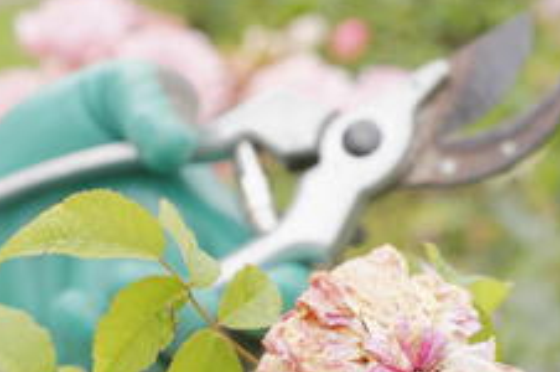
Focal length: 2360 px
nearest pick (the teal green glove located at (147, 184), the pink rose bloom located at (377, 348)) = the pink rose bloom
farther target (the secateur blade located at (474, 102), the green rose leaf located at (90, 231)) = the secateur blade
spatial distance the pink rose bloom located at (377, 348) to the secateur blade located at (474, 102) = 30 cm
